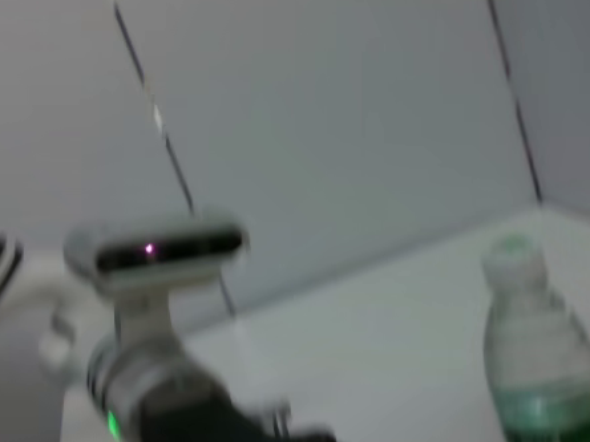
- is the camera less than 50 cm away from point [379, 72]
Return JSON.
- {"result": false}
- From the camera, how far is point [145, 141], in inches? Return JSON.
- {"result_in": 34.7}
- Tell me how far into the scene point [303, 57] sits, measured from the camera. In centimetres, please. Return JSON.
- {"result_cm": 89.1}
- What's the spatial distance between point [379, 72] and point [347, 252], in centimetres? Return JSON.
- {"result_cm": 21.6}
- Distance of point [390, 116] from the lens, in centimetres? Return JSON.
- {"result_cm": 92.7}
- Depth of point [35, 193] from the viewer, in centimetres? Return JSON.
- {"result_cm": 87.0}
